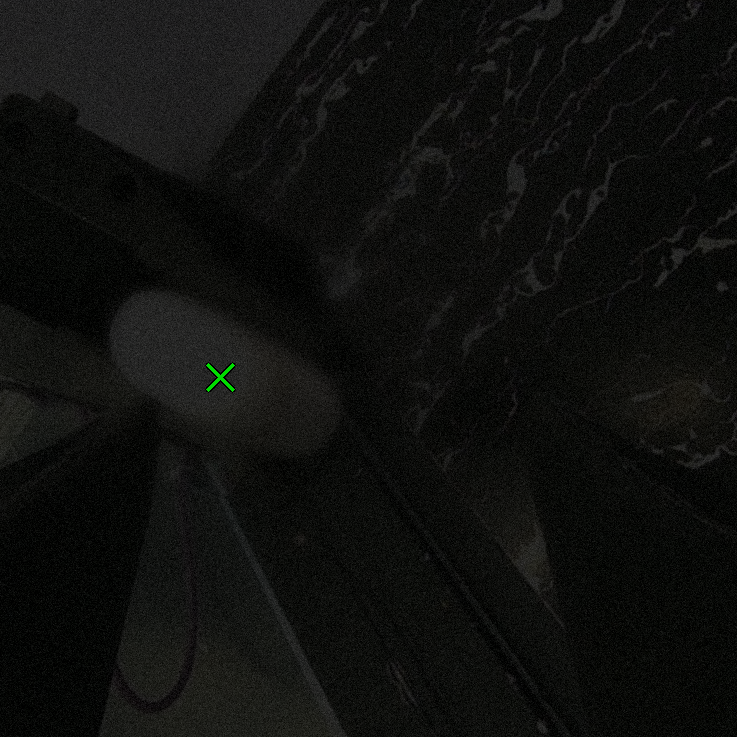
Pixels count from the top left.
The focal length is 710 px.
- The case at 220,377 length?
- It comes to about 55 mm.
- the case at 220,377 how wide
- 24 mm, roughly.
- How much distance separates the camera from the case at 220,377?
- The camera is 140 mm from the case at 220,377.
